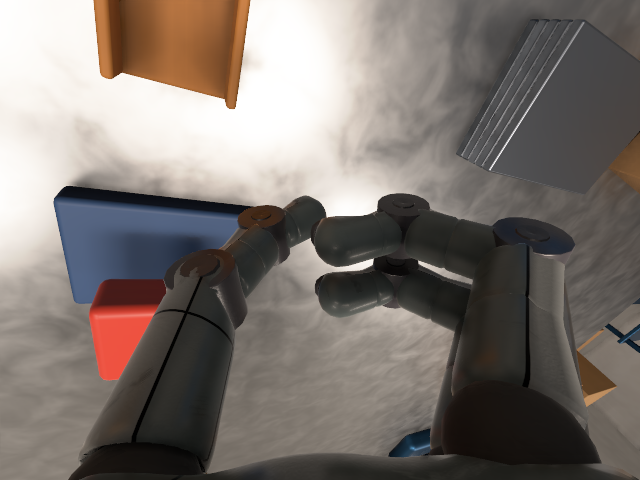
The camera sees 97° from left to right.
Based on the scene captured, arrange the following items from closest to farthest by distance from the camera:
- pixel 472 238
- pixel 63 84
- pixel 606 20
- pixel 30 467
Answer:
pixel 472 238
pixel 63 84
pixel 606 20
pixel 30 467

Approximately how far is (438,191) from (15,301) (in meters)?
0.53

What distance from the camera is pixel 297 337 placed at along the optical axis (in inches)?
20.27

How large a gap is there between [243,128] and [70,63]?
13.2 cm

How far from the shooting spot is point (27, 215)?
0.27 metres

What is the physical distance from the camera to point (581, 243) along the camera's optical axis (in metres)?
0.64

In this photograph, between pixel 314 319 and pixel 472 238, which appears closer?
pixel 472 238

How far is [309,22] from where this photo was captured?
0.24 meters

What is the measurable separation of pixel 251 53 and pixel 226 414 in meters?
0.65

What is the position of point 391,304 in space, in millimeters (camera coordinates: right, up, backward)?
(26, -24, -104)

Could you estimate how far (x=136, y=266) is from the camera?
298 mm

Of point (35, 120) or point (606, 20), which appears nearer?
point (35, 120)

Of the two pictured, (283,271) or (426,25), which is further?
(283,271)

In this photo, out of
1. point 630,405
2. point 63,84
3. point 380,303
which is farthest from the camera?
point 630,405

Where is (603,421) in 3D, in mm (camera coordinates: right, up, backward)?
(4581, -2933, -4597)

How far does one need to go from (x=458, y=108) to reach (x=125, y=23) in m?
0.34

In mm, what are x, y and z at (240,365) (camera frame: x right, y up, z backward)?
(-143, -226, -511)

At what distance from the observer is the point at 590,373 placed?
87.88 inches

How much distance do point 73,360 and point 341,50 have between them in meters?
0.51

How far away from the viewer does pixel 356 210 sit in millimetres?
384

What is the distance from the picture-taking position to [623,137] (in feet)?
1.23

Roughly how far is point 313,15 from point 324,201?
185 millimetres

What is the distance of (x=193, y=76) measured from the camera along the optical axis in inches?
9.29
